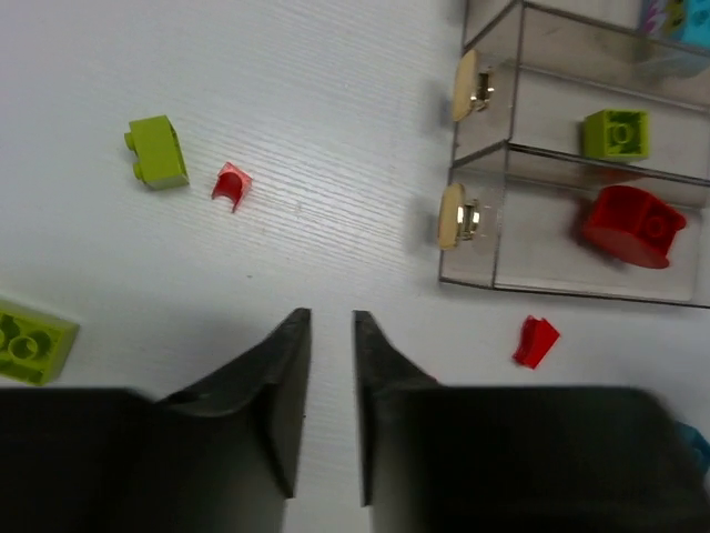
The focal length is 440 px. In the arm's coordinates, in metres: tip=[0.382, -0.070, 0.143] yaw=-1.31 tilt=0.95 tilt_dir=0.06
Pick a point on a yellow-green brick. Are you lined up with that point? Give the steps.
Yellow-green brick: pixel (151, 138)
Spot straight below the gripper: (285, 304)
Offset right in the picture: about -0.074 m
Offset up in the picture: about 0.088 m
Picture right, in the arm's axes = (cos(yaw), sin(yaw)) = (cos(-1.31), sin(-1.31)) = (0.258, -0.966)
Picture up, in the arm's axes = (-sin(yaw), cos(yaw)) = (0.966, 0.258)
Move = offset right * picture right + offset up * picture up = -0.074 * (0.258, -0.966) + 0.088 * (0.966, 0.258) = (0.066, 0.094) m
New position = tip + move = (0.382, -0.070) + (0.066, 0.094) = (0.448, 0.024) m
Distance to move = sqrt(0.066^2 + 0.094^2) = 0.115 m
Lined up (within 0.02 m)? 0.115 >= 0.02, so no
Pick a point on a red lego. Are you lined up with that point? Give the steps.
Red lego: pixel (635, 227)
Spot straight below the gripper: (285, 304)
Offset right in the picture: about 0.217 m
Offset up in the picture: about 0.049 m
Picture right, in the arm's axes = (cos(yaw), sin(yaw)) = (cos(-1.31), sin(-1.31)) = (0.258, -0.966)
Picture up, in the arm's axes = (-sin(yaw), cos(yaw)) = (0.966, 0.258)
Move = offset right * picture right + offset up * picture up = 0.217 * (0.258, -0.966) + 0.049 * (0.966, 0.258) = (0.103, -0.197) m
New position = tip + move = (0.382, -0.070) + (0.103, -0.197) = (0.485, -0.267) m
Distance to move = sqrt(0.103^2 + (-0.197)^2) = 0.222 m
Lined up (within 0.02 m)? 0.222 >= 0.02, so no
